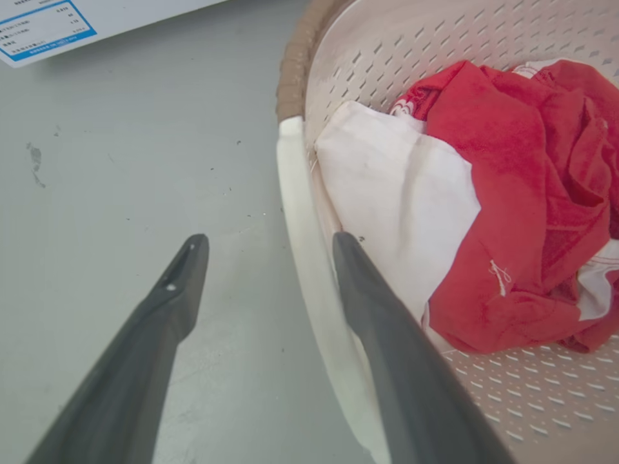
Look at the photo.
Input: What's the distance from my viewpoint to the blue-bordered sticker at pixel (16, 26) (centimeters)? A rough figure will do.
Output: ~20 cm
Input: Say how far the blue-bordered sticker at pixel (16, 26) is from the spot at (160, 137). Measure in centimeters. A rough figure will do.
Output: ~13 cm
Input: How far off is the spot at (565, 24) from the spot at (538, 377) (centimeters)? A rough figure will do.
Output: ~23 cm
